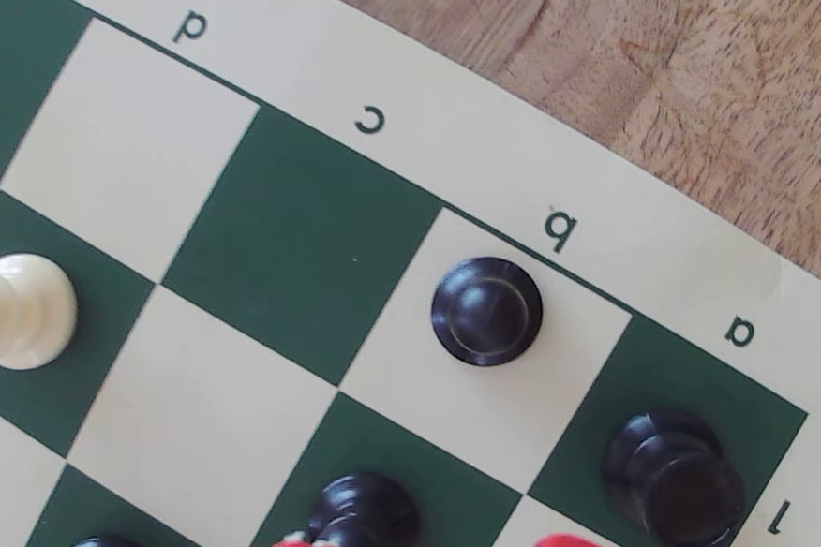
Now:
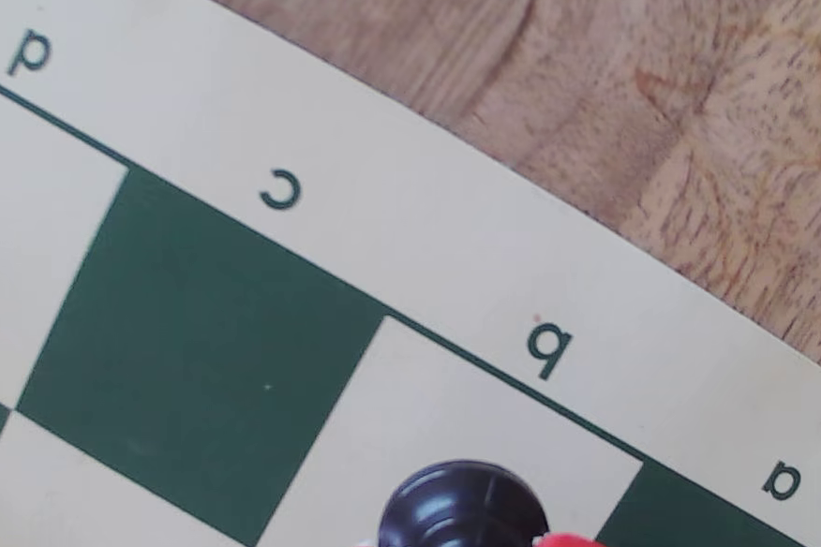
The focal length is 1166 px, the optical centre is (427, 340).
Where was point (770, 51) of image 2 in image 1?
[716, 25]
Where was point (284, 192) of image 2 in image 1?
[372, 122]
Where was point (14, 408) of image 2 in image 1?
[159, 283]
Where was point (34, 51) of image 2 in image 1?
[193, 26]
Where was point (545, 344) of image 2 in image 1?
[558, 226]
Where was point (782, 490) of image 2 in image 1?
[740, 339]
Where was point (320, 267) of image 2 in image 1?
[397, 174]
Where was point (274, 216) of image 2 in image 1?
[364, 138]
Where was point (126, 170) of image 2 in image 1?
[259, 107]
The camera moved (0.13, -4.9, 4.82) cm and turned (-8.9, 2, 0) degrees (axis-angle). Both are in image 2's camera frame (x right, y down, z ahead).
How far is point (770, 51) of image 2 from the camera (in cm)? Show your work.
Match in image 1: (716, 25)
Lens distortion: too large to triangulate
Depth by eye ~ 13.4 cm
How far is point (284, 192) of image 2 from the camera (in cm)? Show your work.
Match in image 1: (372, 122)
Lens distortion: small
Corrected for the turn = (372, 122) rotated by (8.9, -2, 0) degrees = (328, -73)
Shift in y = -73 - 192 = -265 px
Pixels from centre = -73 - 340 = -413 px
Depth = (focal length * move down - pixels from centre * move ahead) / shift = (1166 * (-4.9) - (-413) * 4.82) / (-265) = (-5713.4 - (-1990.66)) / (-265) = -3722.74 / (-265) = 14.0 cm
